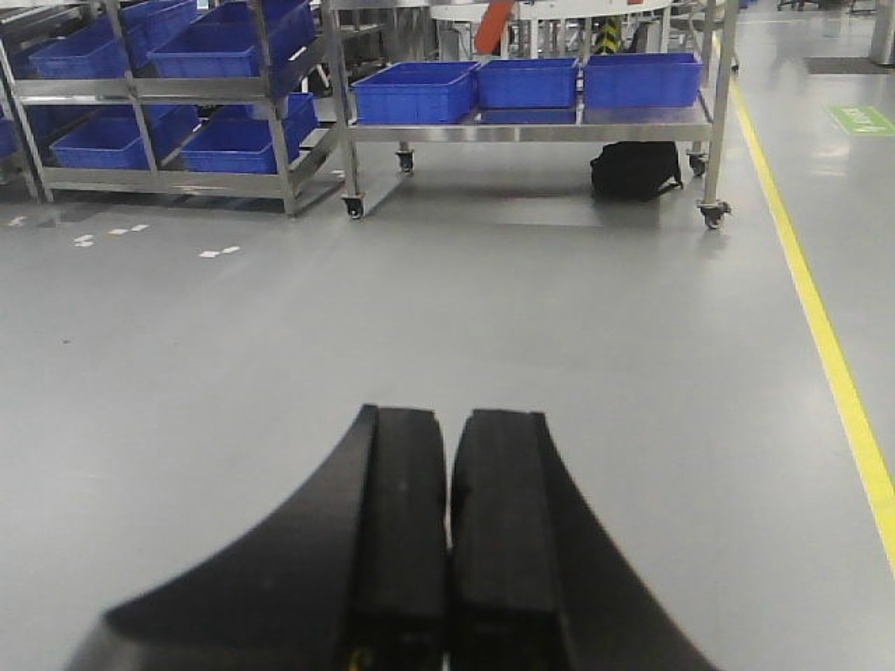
the blue crate at pixel (620, 80) longest visible dimension = 0.42m
